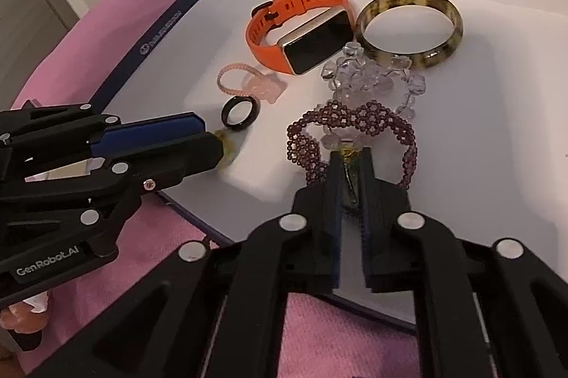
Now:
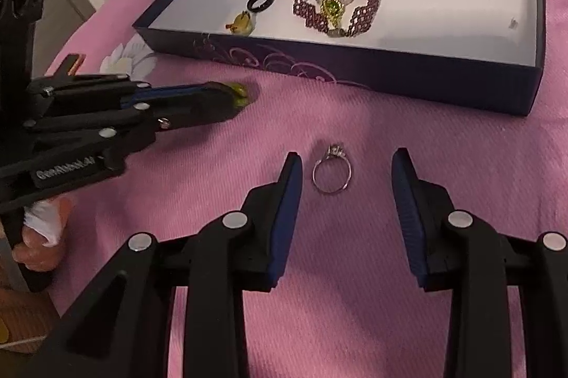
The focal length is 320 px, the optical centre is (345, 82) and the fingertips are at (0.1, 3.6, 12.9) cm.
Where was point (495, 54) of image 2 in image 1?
[566, 265]
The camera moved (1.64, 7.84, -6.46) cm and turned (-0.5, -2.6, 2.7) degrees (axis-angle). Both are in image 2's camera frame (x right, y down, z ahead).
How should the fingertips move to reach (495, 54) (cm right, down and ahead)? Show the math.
In image 1: (566, 265)
Lens distortion: too large to triangulate
Depth ≈ 14.7 cm
Right of the camera ≈ 7.5 cm
Down from the camera ≈ -1.4 cm
Offset = (right, down, depth) − fingertips = (7.5, -1.4, 14.7) − (0.1, 3.6, 12.9) = (7.4, -5.0, 1.8) cm
Between the fingers? no
